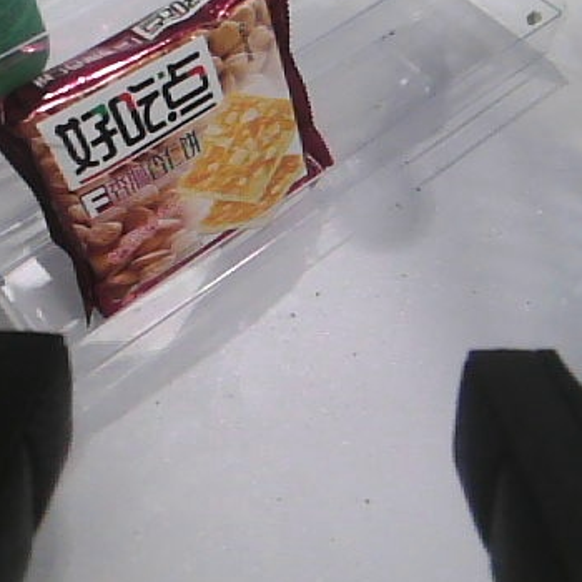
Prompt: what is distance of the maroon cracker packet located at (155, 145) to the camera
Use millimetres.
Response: 352 millimetres

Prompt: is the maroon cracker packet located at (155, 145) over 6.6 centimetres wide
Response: Yep

